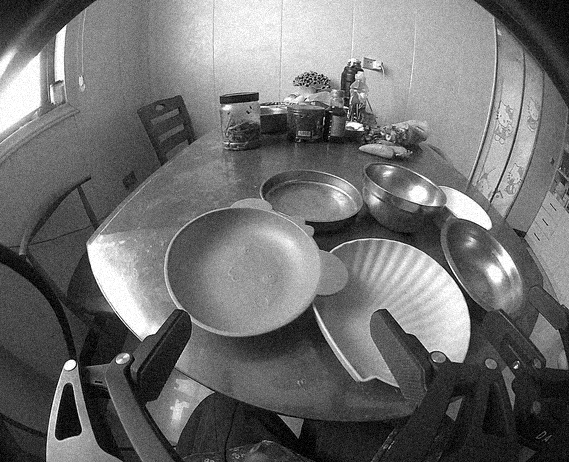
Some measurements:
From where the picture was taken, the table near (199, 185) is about 13.7 inches away.
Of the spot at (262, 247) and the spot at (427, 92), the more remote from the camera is the spot at (427, 92).
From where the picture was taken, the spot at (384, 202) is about 8.7 inches away.
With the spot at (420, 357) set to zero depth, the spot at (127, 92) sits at 28.2 inches.
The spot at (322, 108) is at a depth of 19.0 inches.
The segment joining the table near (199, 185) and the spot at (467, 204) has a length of 18.4 inches.
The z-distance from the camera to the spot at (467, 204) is 10.6 inches.
